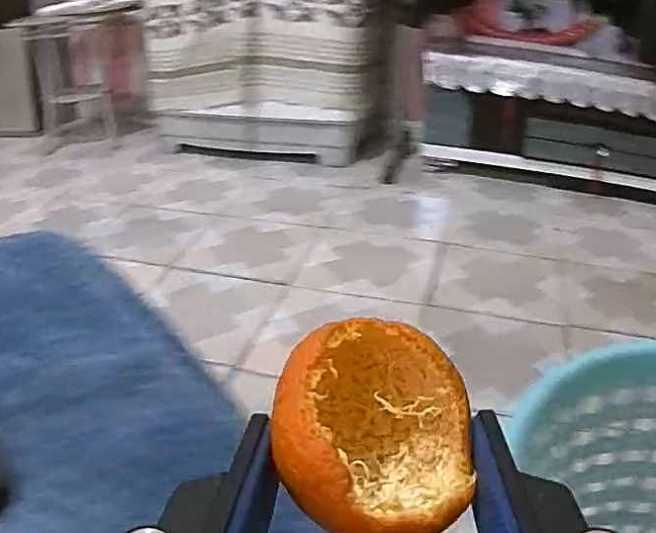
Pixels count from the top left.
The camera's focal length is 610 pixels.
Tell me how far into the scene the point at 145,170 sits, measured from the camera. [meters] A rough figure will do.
around 2.02 meters

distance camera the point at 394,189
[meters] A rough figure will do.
around 1.88 meters

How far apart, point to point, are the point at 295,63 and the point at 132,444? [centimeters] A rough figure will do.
around 178 centimeters

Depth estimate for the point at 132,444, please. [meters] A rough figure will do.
around 0.26 meters

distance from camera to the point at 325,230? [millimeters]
around 1615 millimeters

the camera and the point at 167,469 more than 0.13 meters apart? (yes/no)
yes

